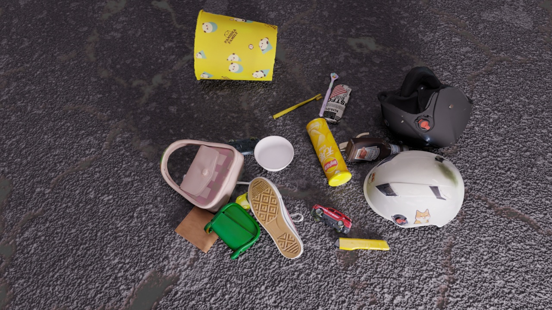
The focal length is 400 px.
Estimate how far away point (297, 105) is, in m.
1.324
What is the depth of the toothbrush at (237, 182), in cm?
118.0
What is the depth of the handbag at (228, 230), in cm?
107.4
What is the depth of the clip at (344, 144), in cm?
123.2
